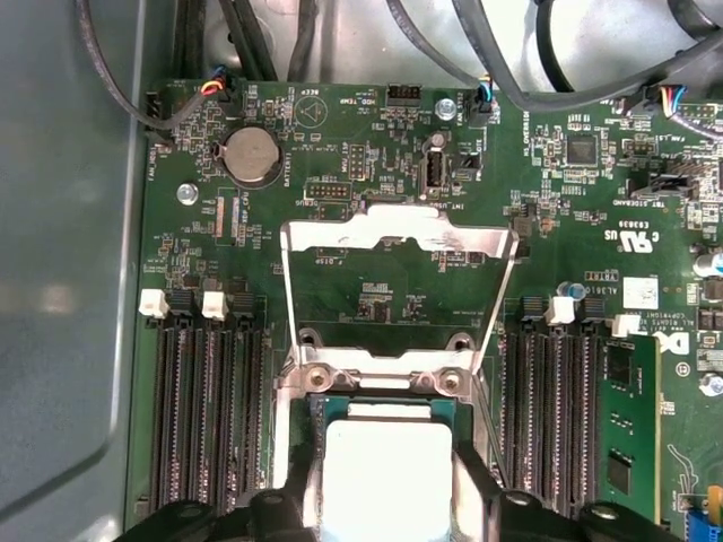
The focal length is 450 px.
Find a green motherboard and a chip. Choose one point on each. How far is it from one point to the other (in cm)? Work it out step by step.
Green motherboard: pixel (608, 194), depth: about 16.7 cm
Chip: pixel (583, 143), depth: about 16.7 cm
Gap in the image plane: about 2.1 cm
Depth gap = 16.7 - 16.7 = 0.0 cm
Distance = sqrt(gap in the image plane^2 + depth gap^2) = sqrt(2.1^2 + 0.0^2) = 2.1 cm
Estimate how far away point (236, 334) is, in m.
0.158
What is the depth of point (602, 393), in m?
0.156
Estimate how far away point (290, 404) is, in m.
0.159
